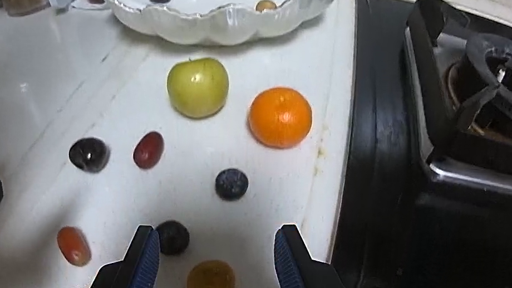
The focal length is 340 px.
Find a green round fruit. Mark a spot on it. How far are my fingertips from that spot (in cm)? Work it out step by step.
Where the fingertips would meet: at (219, 235), depth ≈ 12.9 cm
Green round fruit: at (197, 83), depth ≈ 24.8 cm
Forward = object depth - fingertip depth = 24.8 - 12.9 = 11.9 cm
Right of the fingertips ≈ -1.5 cm
Down from the fingertips ≈ -7.8 cm
Straight-line distance = √(forward² + right² + down²) = √(11.9² + (-1.5)² + (-7.8)²) = 14.3 cm
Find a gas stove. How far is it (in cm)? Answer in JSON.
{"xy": [500, 191], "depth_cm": 19.0}
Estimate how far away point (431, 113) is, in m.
0.209
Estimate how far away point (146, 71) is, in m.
0.329
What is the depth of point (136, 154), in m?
0.243
